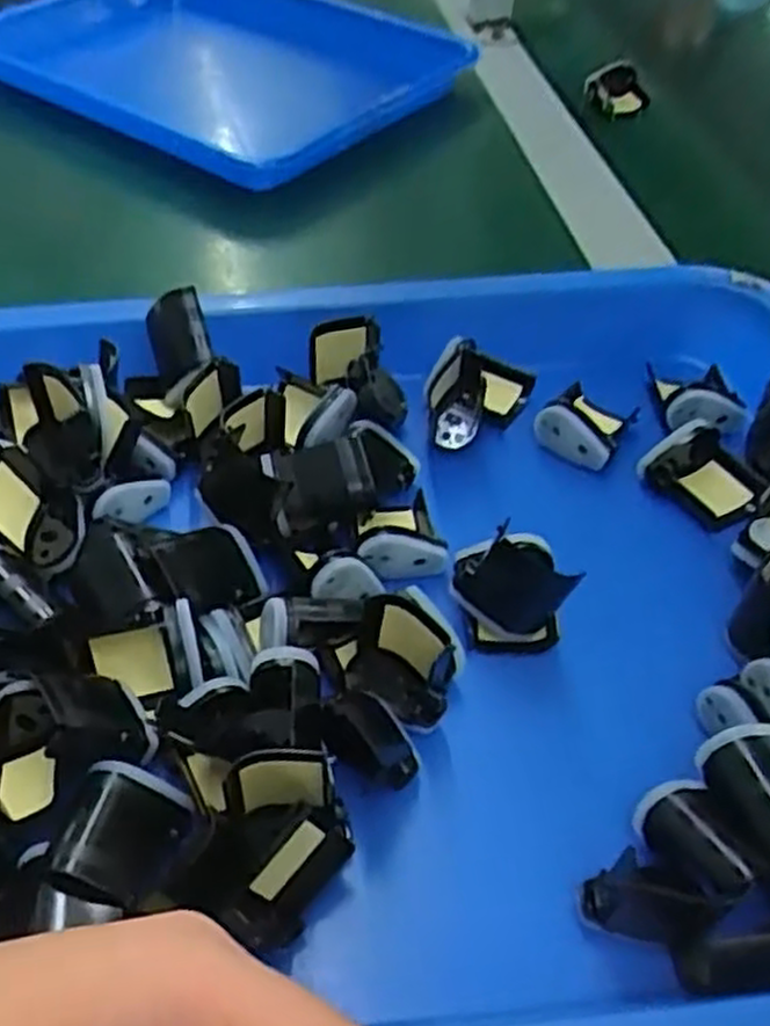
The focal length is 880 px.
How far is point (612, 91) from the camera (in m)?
0.62
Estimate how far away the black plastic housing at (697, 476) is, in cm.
36.5
